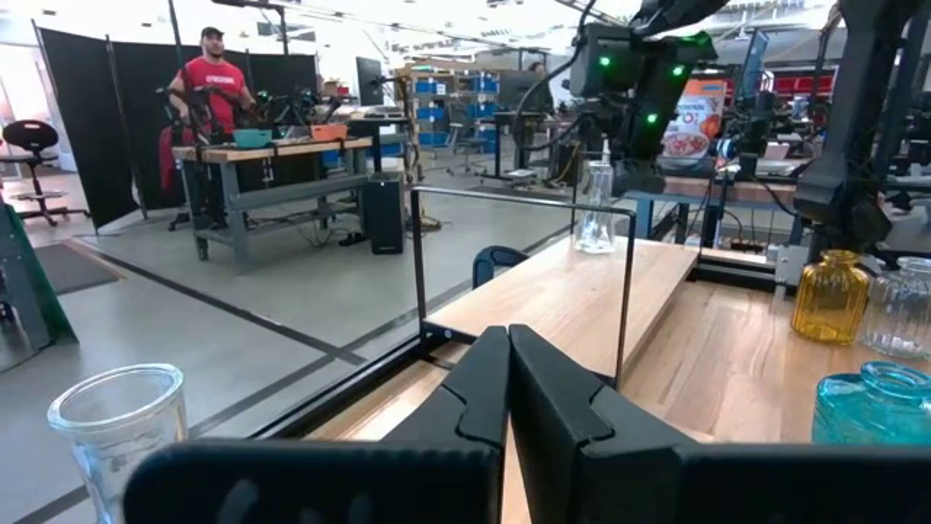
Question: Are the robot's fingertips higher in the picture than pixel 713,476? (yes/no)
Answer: yes

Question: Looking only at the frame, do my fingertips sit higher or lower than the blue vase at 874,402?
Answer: higher

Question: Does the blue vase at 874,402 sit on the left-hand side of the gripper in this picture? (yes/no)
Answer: no

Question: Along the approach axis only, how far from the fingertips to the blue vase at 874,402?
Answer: about 5.6 inches

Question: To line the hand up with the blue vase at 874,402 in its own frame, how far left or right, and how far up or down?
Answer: right by 9.3 inches, down by 4.7 inches

